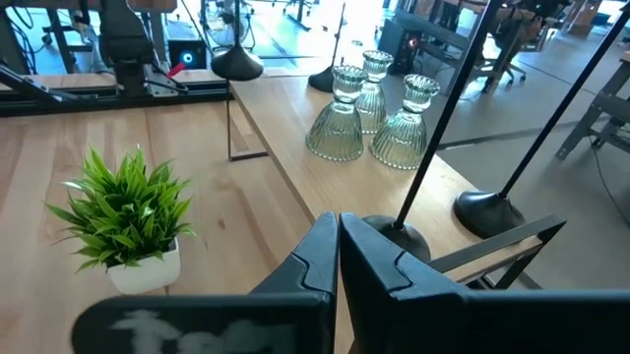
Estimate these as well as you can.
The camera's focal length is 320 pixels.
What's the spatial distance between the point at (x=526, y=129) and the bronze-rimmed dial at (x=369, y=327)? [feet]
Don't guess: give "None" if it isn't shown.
None
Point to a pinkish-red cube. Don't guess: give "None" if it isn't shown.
None
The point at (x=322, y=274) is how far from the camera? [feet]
0.2 ft
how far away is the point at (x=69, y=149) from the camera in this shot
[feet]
1.7 ft
